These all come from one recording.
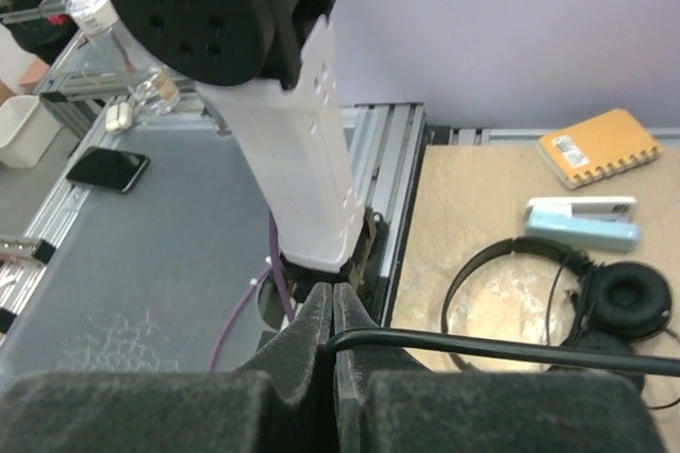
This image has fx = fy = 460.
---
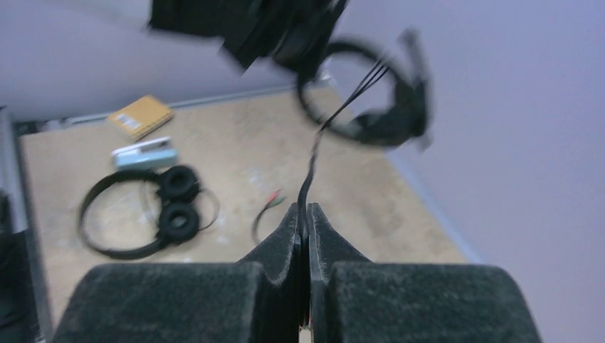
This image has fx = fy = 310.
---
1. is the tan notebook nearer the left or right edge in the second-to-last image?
right
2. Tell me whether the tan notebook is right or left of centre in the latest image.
left
